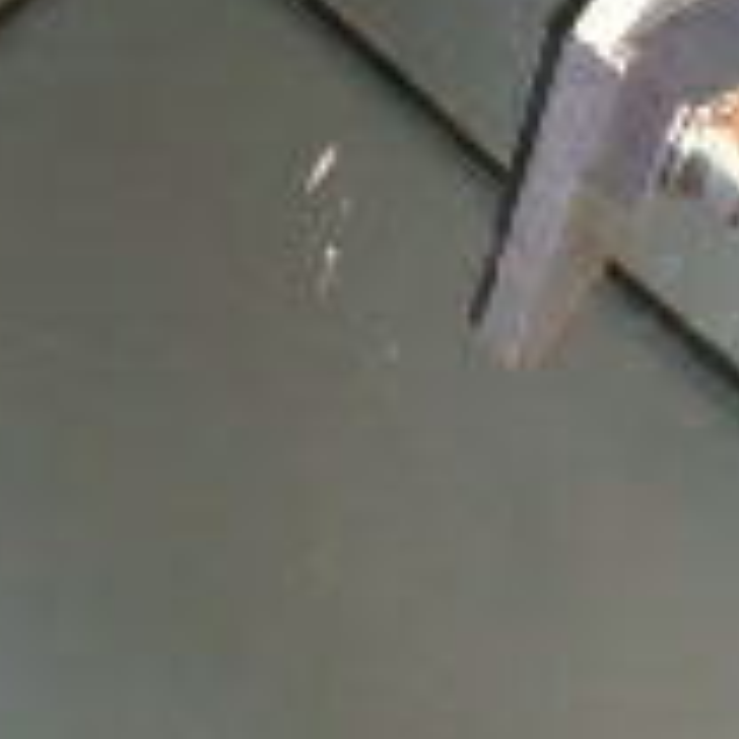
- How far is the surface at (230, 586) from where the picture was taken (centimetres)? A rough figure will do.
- 31 cm
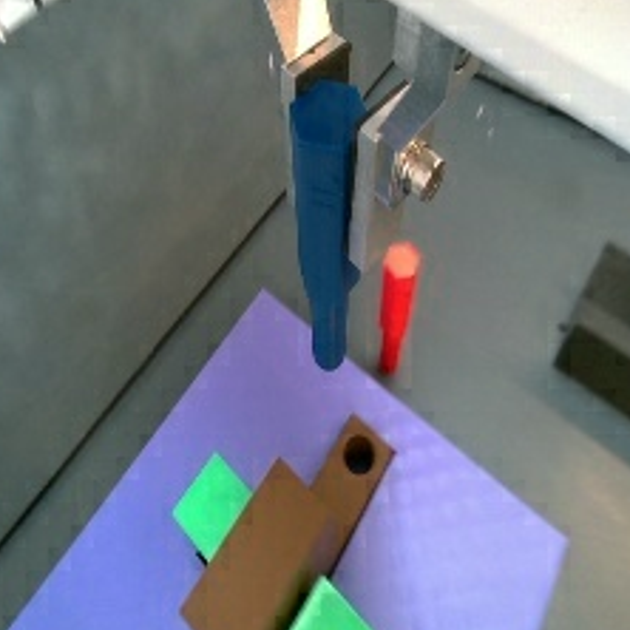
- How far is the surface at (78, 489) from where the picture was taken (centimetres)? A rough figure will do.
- 33 cm
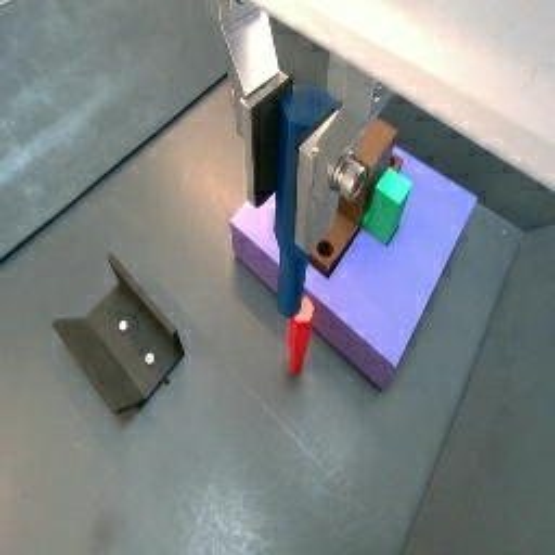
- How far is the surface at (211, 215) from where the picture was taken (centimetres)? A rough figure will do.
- 50 cm
